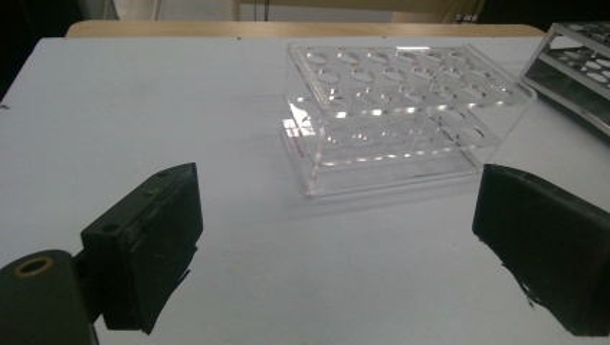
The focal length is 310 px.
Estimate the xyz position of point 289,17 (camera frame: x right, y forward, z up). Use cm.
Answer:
(-9.4, 193.9, 96.5)

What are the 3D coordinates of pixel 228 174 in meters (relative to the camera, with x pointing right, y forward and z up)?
(-0.055, 0.225, -0.001)

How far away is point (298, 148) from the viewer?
0.24 metres

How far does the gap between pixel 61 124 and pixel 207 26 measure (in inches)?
10.38

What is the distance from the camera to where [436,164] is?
0.809 ft

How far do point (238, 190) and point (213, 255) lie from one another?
0.166 feet

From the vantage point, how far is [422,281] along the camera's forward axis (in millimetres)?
184

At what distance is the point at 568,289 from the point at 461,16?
2.02 meters

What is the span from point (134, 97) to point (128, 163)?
86 millimetres

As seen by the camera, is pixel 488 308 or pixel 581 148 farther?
pixel 581 148

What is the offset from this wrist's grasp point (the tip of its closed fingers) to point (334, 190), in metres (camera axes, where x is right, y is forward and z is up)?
(0.011, 0.114, -0.011)

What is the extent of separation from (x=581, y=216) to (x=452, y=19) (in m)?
1.96

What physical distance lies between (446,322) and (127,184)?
21.2 cm

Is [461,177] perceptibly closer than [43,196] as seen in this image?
No

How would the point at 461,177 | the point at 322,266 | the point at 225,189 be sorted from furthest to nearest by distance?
the point at 461,177, the point at 225,189, the point at 322,266

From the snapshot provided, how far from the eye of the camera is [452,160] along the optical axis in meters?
0.25

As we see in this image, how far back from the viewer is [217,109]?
0.28m

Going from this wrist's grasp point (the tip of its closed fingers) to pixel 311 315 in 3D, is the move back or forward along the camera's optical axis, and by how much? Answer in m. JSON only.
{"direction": "forward", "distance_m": 0.051}

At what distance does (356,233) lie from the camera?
202mm

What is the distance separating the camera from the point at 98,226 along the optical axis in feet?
0.20

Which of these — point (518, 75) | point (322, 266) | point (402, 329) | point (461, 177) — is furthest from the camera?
point (518, 75)

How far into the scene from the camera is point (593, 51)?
1.131 ft

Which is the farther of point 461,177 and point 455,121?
point 461,177

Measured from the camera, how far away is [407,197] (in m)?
0.23

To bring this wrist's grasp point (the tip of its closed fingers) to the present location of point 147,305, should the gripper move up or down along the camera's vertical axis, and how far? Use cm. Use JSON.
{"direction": "down", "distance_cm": 2.6}

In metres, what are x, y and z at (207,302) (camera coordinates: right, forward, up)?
(-0.050, 0.161, -0.067)

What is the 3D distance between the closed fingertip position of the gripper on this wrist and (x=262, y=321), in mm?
92
